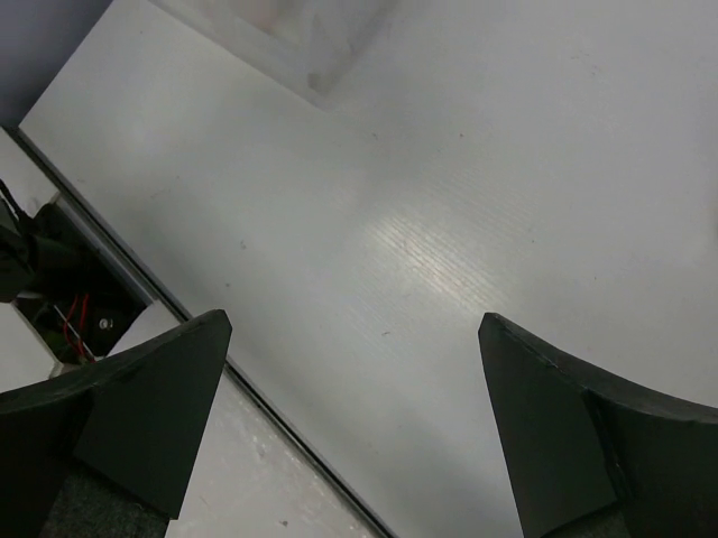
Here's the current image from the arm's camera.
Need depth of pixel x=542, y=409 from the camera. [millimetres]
Looks like 95 mm.
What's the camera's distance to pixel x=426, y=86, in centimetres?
Roughly 39.5 cm.
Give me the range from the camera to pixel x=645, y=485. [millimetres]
That's 60 mm.
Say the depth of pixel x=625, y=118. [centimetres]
It's 33.7 cm away.
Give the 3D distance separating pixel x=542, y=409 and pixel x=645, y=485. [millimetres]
Just about 34 mm.
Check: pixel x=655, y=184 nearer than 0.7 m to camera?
Yep.
